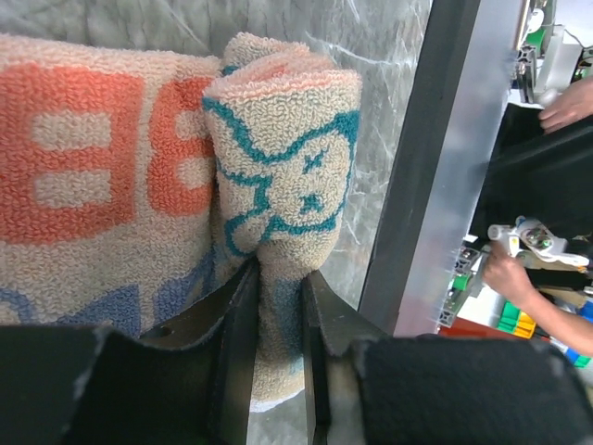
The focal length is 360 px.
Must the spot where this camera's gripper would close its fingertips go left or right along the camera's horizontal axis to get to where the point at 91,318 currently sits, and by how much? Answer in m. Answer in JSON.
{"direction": "left", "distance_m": 0.051}

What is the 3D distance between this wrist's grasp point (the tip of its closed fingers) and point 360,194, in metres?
0.126

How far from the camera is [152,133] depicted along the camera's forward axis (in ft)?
0.327

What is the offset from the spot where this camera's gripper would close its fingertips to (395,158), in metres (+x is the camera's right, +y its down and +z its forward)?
(0.086, -0.071, 0.142)

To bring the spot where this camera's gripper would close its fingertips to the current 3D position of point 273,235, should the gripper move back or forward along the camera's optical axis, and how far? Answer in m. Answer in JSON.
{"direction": "back", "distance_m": 0.032}

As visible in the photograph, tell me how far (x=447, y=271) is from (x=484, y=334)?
565 millimetres

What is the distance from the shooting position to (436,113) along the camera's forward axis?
13.23 inches

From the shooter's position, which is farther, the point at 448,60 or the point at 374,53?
the point at 448,60

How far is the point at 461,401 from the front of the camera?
0.030 m

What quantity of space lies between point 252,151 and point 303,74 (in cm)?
2.5

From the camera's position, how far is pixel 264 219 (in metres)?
0.114

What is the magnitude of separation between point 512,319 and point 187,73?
2311mm

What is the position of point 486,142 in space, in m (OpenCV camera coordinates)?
(0.337, -0.145, 0.633)

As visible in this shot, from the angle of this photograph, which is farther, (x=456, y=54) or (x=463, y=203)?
(x=463, y=203)

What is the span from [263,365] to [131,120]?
9.3 centimetres

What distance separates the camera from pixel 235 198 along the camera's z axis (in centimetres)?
11.1

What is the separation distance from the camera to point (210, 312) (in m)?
0.091

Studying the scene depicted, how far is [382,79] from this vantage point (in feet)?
0.760

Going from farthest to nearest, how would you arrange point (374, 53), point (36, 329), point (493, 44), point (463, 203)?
point (463, 203) > point (493, 44) > point (374, 53) > point (36, 329)

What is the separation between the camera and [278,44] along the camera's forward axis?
117 millimetres

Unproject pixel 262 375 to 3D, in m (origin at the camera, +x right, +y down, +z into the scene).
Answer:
(-0.012, 0.055, 0.134)

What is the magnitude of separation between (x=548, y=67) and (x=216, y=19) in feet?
3.315

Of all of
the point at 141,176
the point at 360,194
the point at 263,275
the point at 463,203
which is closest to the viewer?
the point at 141,176

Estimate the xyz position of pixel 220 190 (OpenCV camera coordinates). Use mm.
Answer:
(-23, -11, 114)

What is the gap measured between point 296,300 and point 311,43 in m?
0.115

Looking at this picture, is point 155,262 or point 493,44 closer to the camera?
point 155,262

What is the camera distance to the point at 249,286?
0.376ft
